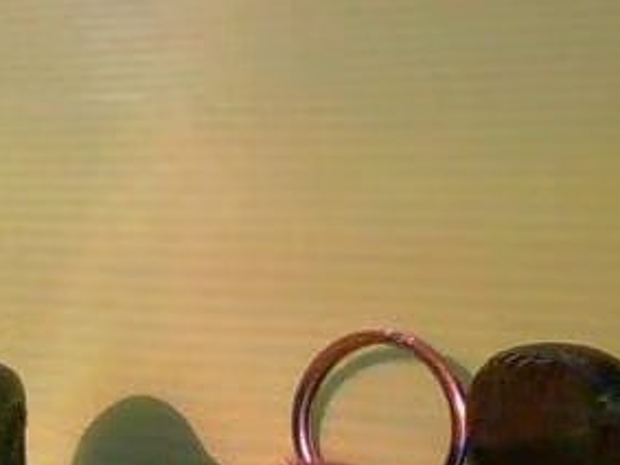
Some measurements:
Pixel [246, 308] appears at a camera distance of 12.3 centimetres.
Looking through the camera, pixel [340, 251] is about 12.5 centimetres away.
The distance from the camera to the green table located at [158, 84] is 15.0 centimetres.
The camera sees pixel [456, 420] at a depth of 10.9 centimetres.
